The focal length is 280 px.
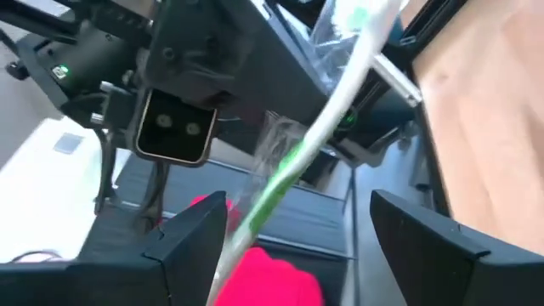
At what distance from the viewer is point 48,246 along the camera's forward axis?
221.8 cm

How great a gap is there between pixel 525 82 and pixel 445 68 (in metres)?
0.14

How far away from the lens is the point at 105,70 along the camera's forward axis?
0.18m

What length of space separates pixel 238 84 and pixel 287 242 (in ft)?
6.14

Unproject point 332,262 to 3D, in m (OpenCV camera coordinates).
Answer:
(0.391, 0.772, 1.933)

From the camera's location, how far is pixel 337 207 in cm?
229.8

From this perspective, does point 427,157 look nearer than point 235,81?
No

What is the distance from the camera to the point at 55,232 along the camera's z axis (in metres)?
2.30

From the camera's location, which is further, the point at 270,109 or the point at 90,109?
the point at 90,109

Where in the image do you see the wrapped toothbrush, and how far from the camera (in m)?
(293, 171), 0.089 m

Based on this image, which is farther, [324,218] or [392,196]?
[324,218]

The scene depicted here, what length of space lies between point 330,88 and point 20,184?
333.4 cm

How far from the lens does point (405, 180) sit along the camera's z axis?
1678 mm

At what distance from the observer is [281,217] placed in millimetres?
2017

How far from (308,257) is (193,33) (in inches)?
76.88

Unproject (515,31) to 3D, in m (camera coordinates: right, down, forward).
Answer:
(0.296, -0.150, 0.338)

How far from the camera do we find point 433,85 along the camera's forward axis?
45.3 centimetres

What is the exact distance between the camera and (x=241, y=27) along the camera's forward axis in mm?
107
